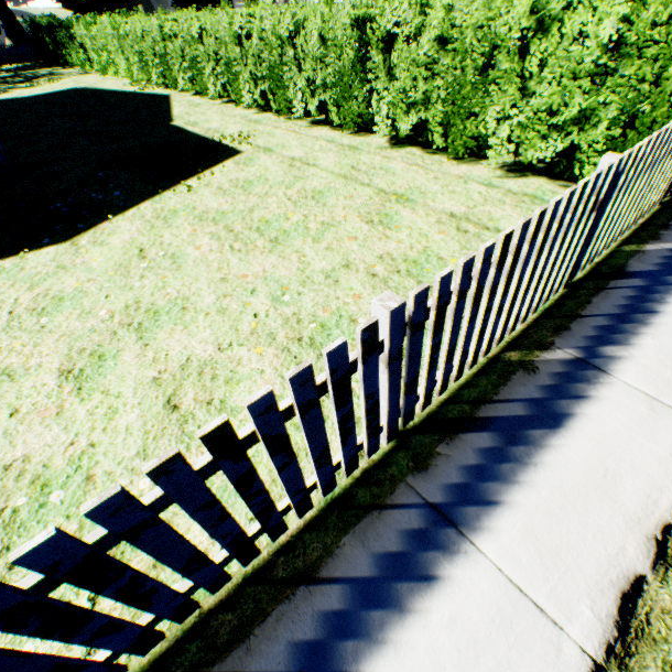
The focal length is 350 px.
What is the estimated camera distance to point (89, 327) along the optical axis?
3897 millimetres

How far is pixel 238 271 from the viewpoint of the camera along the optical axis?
4.44m

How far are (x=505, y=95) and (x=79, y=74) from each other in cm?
2841

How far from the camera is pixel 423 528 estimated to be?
6.79 ft

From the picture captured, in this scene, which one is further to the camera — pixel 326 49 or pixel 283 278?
pixel 326 49

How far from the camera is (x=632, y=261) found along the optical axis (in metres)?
3.70

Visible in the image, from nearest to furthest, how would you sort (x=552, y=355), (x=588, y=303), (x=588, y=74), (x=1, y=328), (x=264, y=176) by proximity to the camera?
(x=552, y=355) < (x=588, y=303) < (x=1, y=328) < (x=588, y=74) < (x=264, y=176)

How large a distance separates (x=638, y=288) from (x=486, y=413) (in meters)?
2.28

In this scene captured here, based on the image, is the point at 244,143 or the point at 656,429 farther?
the point at 244,143

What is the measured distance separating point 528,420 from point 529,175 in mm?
4897

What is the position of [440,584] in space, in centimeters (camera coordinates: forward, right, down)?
(187, 56, 133)

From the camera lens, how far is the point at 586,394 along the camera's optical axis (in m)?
2.60

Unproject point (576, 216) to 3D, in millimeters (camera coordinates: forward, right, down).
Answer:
(2753, 1898, -941)

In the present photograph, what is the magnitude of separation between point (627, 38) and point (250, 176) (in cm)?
570

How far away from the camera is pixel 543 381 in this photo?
2.72 m

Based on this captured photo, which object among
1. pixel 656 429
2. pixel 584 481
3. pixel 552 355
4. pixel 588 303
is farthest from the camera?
pixel 588 303

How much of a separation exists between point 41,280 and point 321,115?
816 cm

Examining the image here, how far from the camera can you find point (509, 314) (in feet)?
9.36

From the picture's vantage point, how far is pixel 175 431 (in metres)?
2.83

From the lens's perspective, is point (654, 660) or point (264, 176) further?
point (264, 176)

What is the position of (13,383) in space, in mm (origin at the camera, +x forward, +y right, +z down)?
(3385, -3048, 454)

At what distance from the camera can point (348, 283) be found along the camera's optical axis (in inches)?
159

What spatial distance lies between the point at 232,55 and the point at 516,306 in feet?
36.9
